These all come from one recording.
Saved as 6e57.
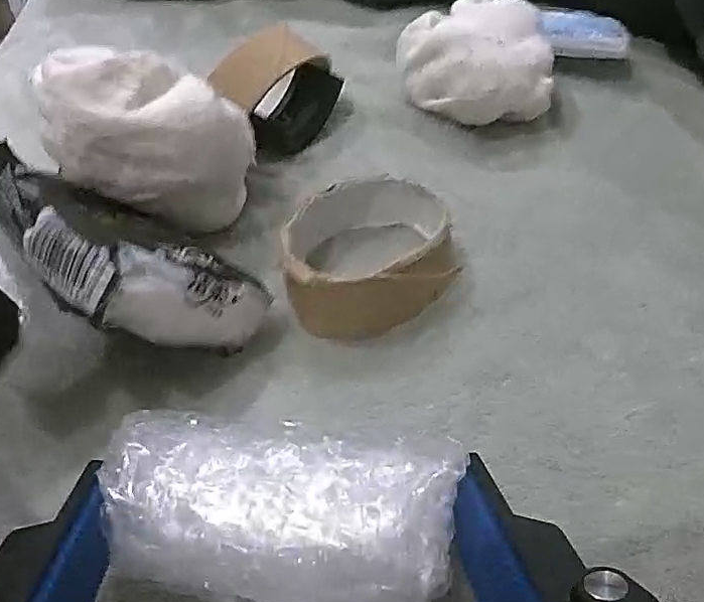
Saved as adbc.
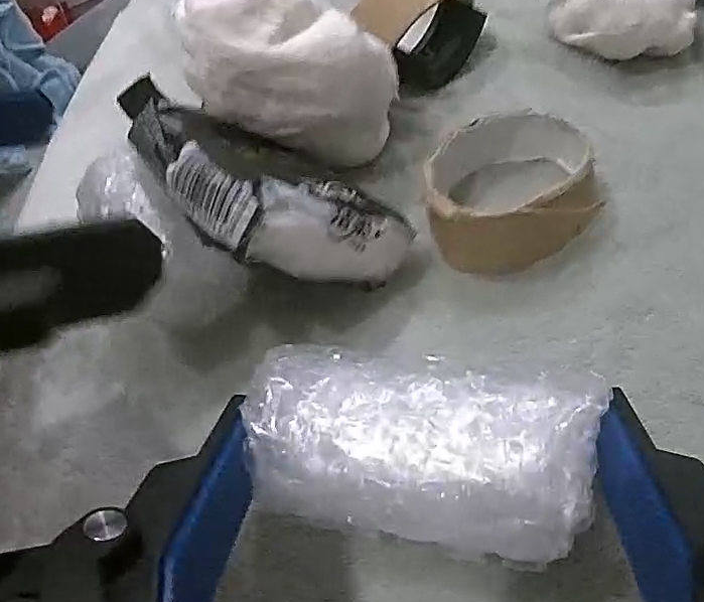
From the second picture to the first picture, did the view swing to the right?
yes
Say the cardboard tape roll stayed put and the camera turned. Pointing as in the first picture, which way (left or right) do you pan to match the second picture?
left
